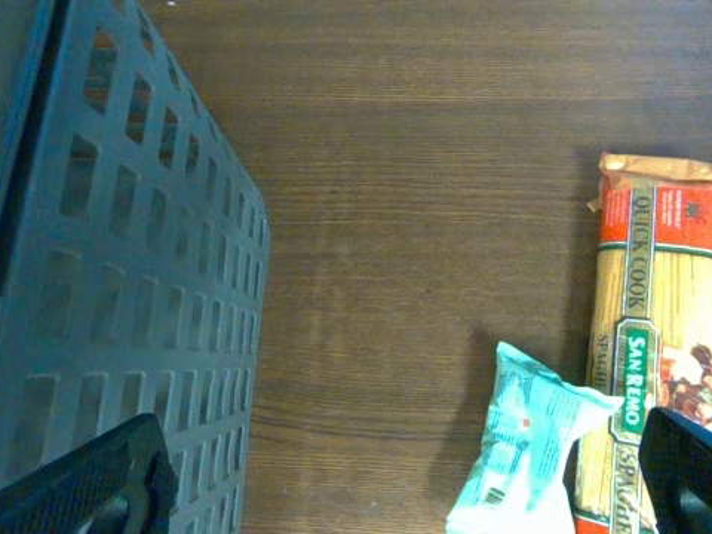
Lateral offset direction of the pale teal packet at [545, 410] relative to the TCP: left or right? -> Right
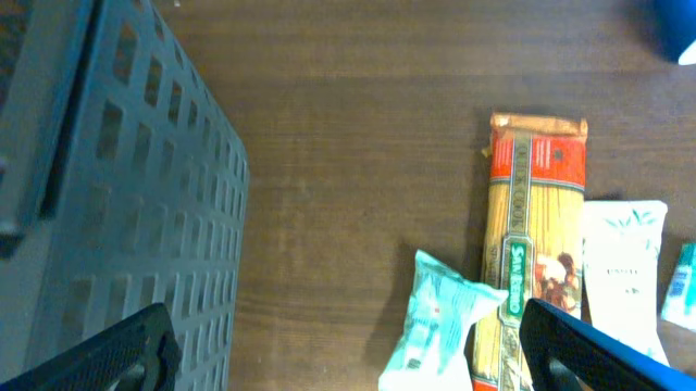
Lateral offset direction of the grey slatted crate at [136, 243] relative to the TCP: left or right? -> Left
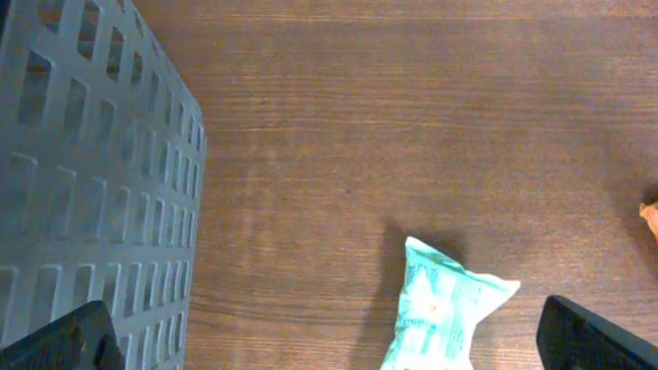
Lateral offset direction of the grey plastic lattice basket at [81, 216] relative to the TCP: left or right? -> Left
